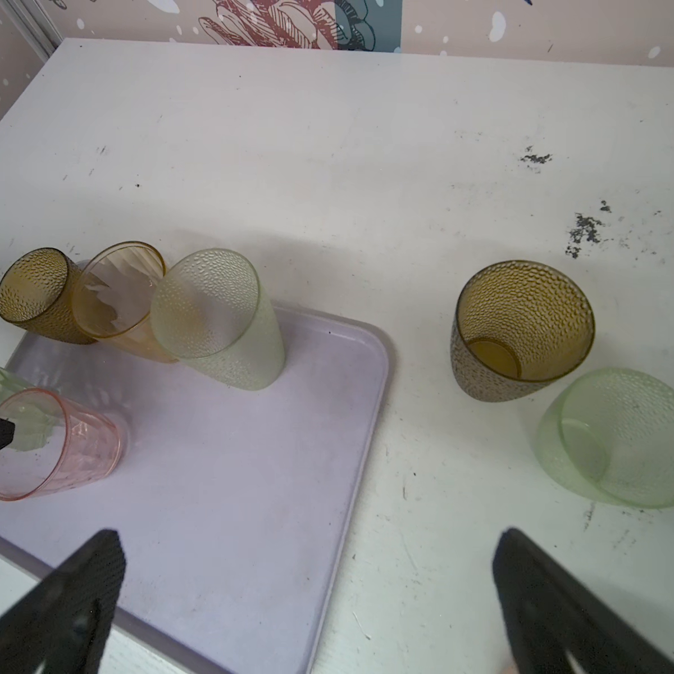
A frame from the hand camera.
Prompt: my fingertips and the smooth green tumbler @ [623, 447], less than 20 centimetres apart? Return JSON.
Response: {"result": false}

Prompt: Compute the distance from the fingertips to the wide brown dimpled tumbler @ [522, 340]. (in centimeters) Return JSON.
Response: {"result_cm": 26.7}

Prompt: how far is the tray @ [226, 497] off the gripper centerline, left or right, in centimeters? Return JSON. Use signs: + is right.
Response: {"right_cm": -6.6}

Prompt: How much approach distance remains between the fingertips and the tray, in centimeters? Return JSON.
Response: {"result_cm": 16.3}

